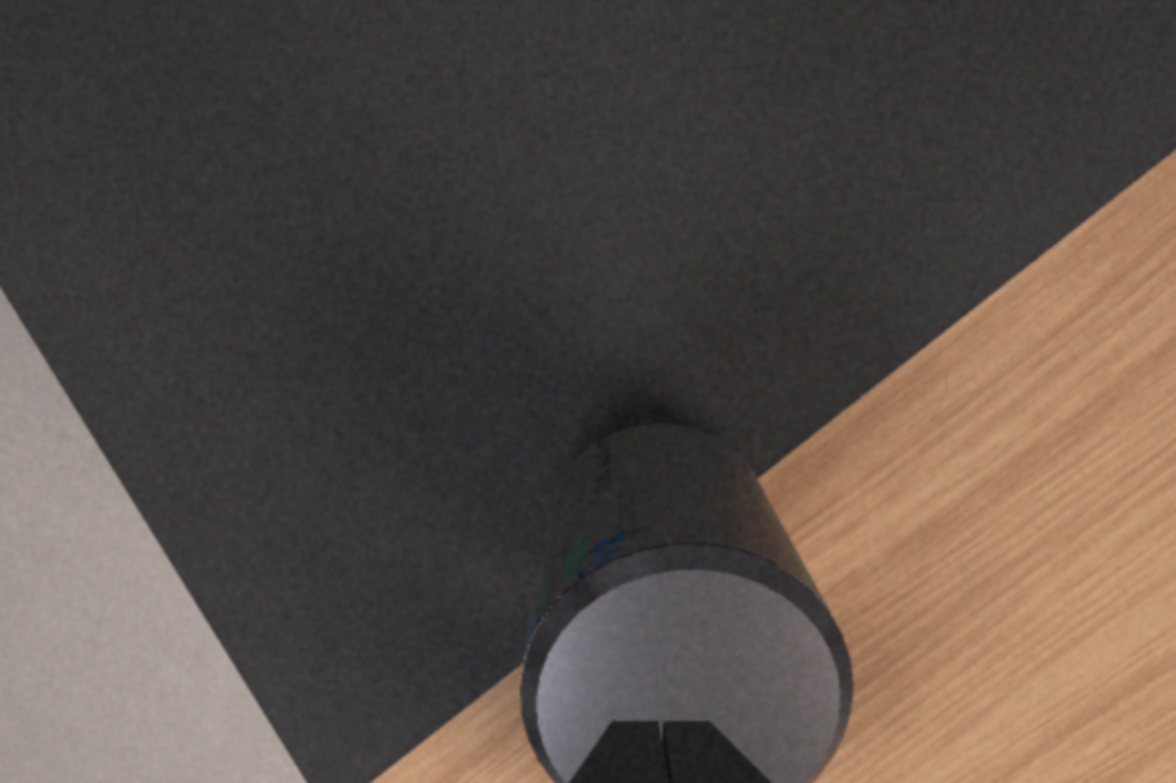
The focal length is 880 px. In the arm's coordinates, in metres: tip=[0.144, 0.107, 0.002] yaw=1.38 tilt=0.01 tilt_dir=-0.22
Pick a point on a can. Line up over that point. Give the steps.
Can: pixel (679, 611)
Spot straight below the gripper: (644, 597)
Gap right in the image ≈ 0.007 m
Gap up in the image ≈ -0.003 m
Image right, in the arm's axes = (cos(yaw), sin(yaw)) = (cos(1.38), sin(1.38)) = (0.190, 0.982)
Image up, in the arm's axes = (-sin(yaw), cos(yaw)) = (-0.982, 0.190)
Move = gap right × image right + gap up × image up = 0.007 × (0.190, 0.982) + (-0.003) × (-0.982, 0.190) = (0.004, 0.006) m
Target = tip + move = (0.144, 0.107) + (0.004, 0.006) = (0.148, 0.113) m
Length of the move = √(0.004² + 0.006²) = 0.007 m
Lined up to begin with (within 0.02 m)? 0.007 < 0.02, so yes
